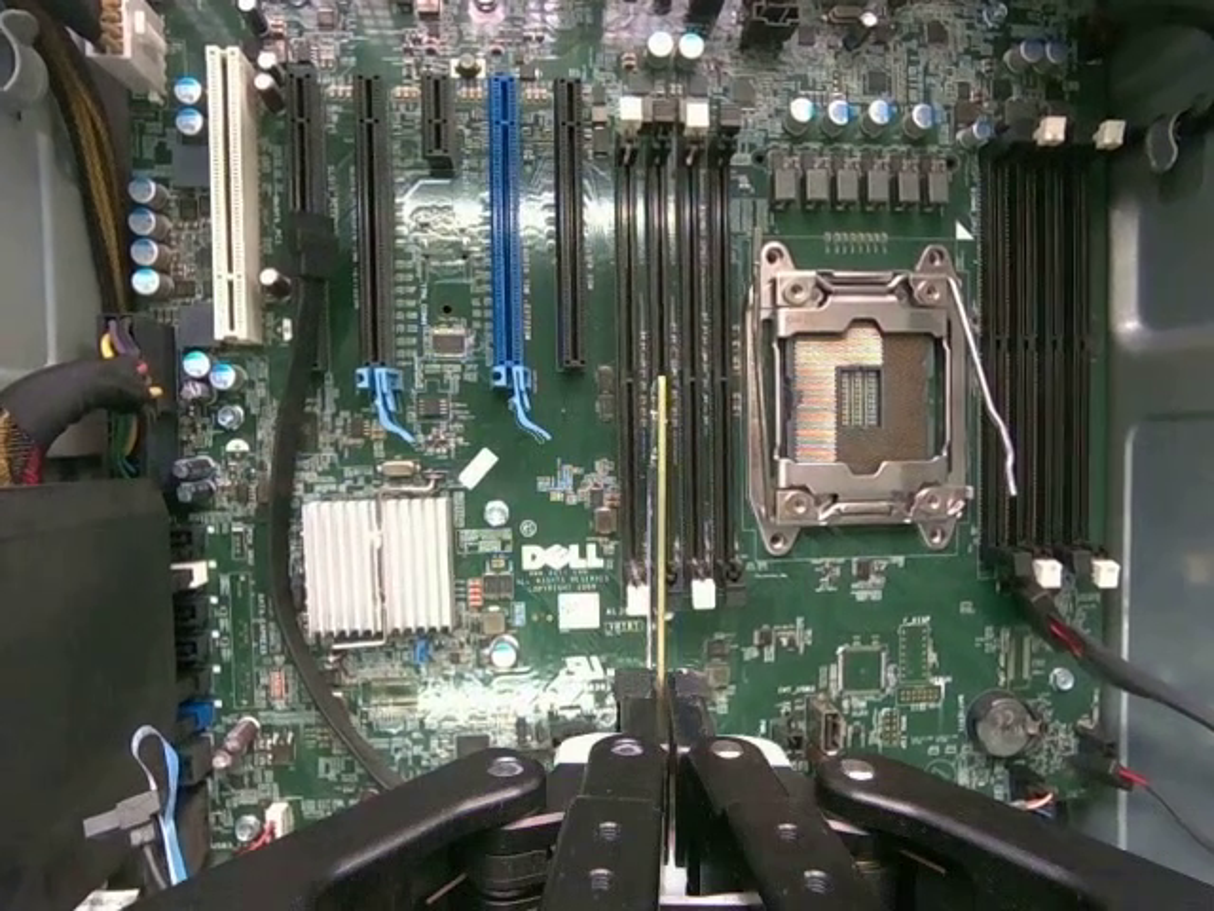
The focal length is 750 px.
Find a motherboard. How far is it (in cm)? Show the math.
Position in the image: (761, 369)
Endpoints: (180, 428), (1098, 407)
Span in pixels = √((1098 - 180)² + (428 - 407)²) = 918 px
Real span ≈ 30.6 cm
Distance from the camera = focal length · real span / span in pixels = 750 · 30.6 / 918 = 25.0 cm
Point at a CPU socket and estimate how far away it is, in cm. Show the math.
Position in the image: (858, 361)
Endpoints: (852, 273), (861, 525)
Span in pixels = √((861 - 852)² + (525 - 273)²) = 252 px
Real span ≈ 8.4 cm
Distance from the camera = focal length · real span / span in pixels = 750 · 8.4 / 252 = 25.0 cm
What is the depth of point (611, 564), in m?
0.25
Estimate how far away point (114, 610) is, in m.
0.18
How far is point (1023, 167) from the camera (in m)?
0.25
